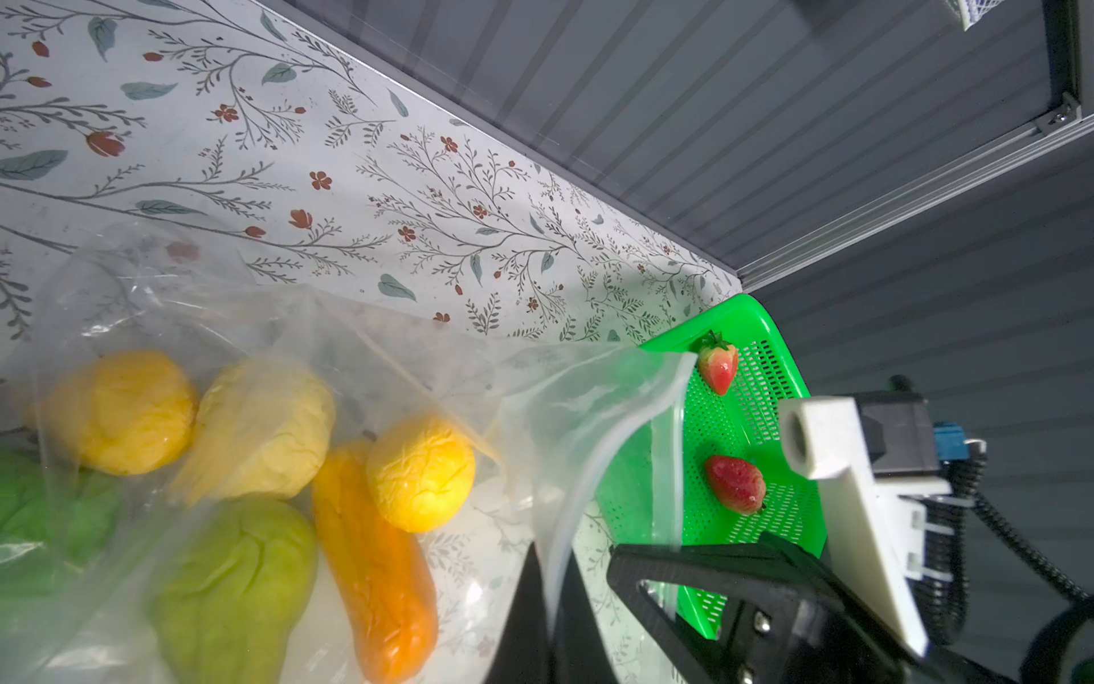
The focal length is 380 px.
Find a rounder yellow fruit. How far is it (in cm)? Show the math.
Location: (419, 468)
Opposite edges: (381, 434), (458, 510)
Size in pixels = √((458 − 381)² + (510 − 434)²) = 108 px
Real size ≈ 5.6 cm
Distance from the camera = focal length × real size ÷ size in pixels = 380 × 5.6 ÷ 108 = 19.7 cm
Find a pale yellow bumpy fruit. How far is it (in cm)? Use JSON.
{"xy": [264, 423], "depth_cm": 20.3}
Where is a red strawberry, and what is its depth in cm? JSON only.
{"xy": [735, 478], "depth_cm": 46.0}
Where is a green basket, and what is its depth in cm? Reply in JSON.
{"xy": [731, 426], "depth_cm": 56.1}
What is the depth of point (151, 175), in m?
0.247
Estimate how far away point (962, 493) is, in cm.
15.5
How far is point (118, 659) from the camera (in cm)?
17.5
